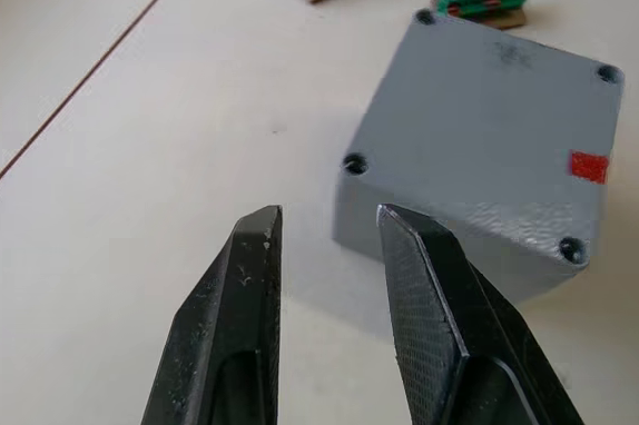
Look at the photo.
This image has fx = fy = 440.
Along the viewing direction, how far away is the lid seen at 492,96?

Close to 5.6 inches.

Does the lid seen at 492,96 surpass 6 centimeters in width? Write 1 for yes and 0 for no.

1

